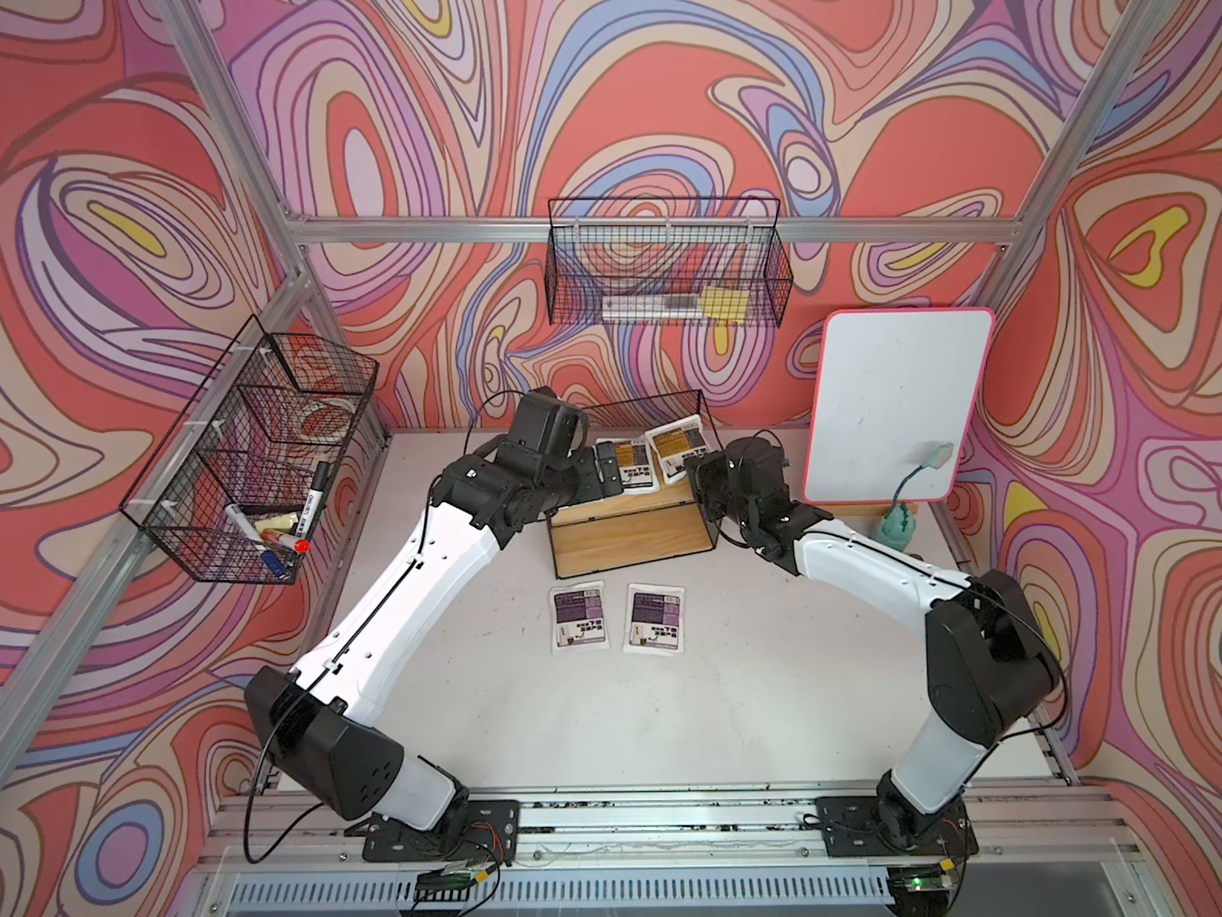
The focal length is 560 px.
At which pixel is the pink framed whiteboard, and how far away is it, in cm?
(881, 401), 96.3 cm
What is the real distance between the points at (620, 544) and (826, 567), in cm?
47.5
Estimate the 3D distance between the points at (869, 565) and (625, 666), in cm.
46.1
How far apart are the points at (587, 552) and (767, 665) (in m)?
0.36
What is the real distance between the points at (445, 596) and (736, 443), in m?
0.41
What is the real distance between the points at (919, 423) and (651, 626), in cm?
58.9
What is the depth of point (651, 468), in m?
0.92
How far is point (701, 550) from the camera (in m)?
1.03
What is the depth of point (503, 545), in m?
0.52
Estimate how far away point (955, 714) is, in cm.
49.4
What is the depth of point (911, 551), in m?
1.02
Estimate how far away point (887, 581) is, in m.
0.54
